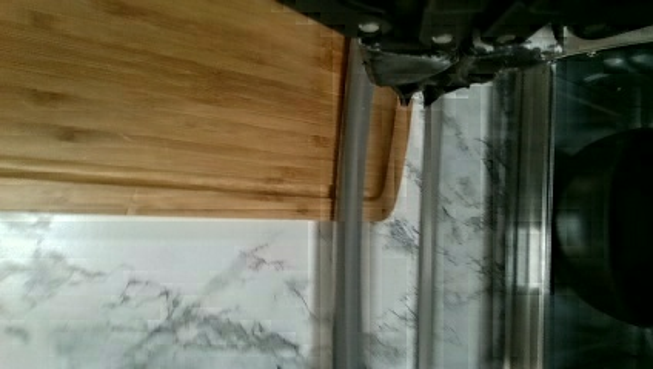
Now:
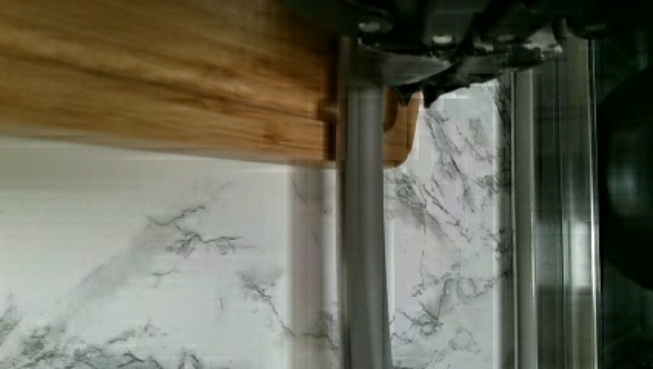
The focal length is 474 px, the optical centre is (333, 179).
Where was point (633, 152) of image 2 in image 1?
[581, 207]
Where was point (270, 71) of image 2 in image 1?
[303, 175]
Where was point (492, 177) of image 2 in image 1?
[478, 218]
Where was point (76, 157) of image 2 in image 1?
[207, 223]
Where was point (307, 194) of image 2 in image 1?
[326, 236]
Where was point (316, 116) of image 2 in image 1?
[328, 195]
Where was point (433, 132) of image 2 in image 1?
[424, 189]
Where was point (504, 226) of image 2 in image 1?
[487, 254]
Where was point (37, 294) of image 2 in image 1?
[189, 288]
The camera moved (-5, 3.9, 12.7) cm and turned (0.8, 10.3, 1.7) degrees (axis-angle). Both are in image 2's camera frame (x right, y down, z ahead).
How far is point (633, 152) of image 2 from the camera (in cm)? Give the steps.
In image 1: (581, 207)
Lens distortion: small
Corrected for the turn = (581, 207) rotated by (-0.8, -10.3, -1.7) degrees = (482, 206)
Disparity in x = 482 − 633 = -151 px
Pixels from centre = 482 − 333 = 149 px
Depth = (focal length × move right − pixels from centre × move ahead) ÷ disparity = (474 × (-5) − 149 × 12.7) ÷ (-151) = (-2370 − 1892.3) ÷ (-151) = -4262.3 ÷ (-151) = 28.2 cm
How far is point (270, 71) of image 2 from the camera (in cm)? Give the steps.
In image 1: (303, 175)
Lens distortion: small
Corrected for the turn = (303, 175) rotated by (-0.8, -10.3, -1.7) degrees = (216, 184)
Disparity in y = 184 − 71 = 113 px
Pixels from centre = 184 − 179 = 5 px
Depth = (focal length × move down − pixels from centre × move ahead) ÷ disparity = (474 × 3.9 − 5 × 12.7) ÷ 113 = (1848.6 − 63.5) ÷ 113 = 1785.1 ÷ 113 = 15.8 cm
